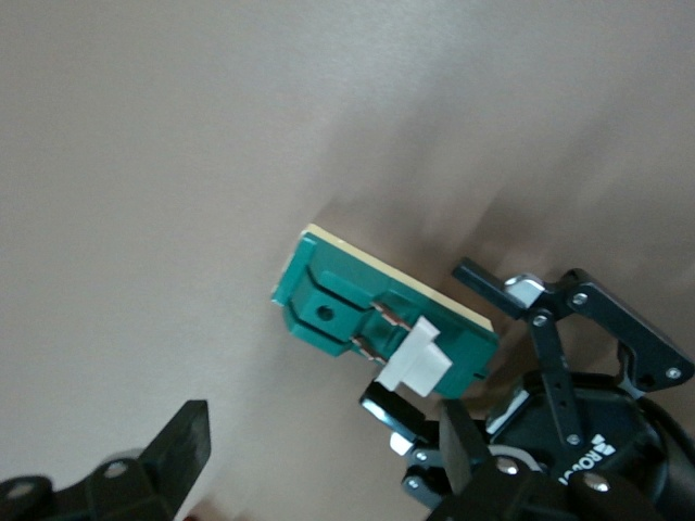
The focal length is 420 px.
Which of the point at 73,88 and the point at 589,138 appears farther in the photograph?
the point at 73,88

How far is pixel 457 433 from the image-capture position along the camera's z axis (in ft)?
0.408

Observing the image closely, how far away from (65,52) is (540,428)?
31.3cm

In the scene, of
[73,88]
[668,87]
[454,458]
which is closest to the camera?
[454,458]

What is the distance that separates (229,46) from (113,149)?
0.090 metres

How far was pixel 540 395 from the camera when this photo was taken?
0.197m

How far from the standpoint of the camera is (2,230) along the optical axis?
26.3 cm

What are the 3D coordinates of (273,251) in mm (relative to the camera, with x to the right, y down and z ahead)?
(-45, -6, 246)

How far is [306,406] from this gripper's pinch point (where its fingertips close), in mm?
121

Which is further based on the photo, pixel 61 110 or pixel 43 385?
pixel 43 385

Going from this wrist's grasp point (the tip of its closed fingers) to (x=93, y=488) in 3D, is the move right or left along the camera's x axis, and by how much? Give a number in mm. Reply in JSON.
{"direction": "left", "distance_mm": 51}

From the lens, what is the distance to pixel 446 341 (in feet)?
0.716

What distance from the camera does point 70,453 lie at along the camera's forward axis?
1.043ft

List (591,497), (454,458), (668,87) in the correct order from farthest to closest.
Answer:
(668,87) → (454,458) → (591,497)

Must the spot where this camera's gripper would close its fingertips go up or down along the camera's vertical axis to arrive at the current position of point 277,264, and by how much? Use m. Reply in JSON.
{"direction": "up", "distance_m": 0.058}

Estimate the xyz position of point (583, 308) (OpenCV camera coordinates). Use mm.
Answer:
(99, 20, 178)

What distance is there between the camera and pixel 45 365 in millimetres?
293

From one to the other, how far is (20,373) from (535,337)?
342 millimetres

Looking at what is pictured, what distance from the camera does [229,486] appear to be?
0.310 metres

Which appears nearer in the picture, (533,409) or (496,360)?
(533,409)

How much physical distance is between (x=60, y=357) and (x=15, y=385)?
0.049 meters

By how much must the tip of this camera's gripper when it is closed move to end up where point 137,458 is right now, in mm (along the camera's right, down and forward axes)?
(-48, -5, -49)

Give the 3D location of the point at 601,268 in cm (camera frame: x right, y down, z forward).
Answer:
(13.7, 0.4, 22.7)

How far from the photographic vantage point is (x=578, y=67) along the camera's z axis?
0.199m

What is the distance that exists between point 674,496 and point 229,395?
24.4cm

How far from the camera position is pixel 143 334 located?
275mm

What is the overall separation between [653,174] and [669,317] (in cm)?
8.2
